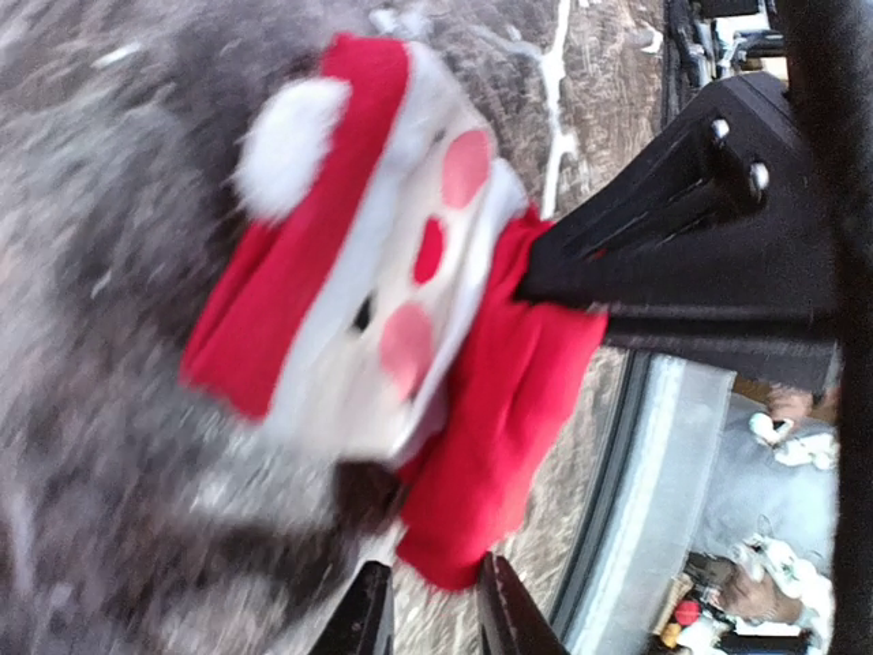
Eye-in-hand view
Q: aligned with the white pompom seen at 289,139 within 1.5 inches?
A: No
